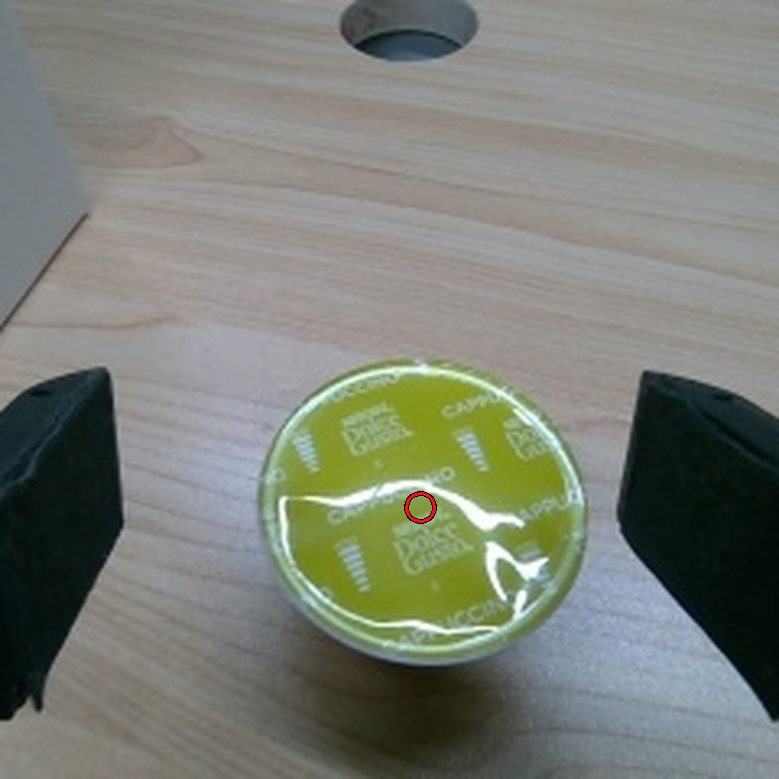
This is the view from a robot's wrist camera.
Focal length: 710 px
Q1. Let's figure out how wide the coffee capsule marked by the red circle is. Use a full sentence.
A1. The width of the coffee capsule marked by the red circle is 51 millimeters.

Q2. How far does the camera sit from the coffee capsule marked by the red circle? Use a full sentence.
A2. The range from the camera to the coffee capsule marked by the red circle is 113 millimeters.

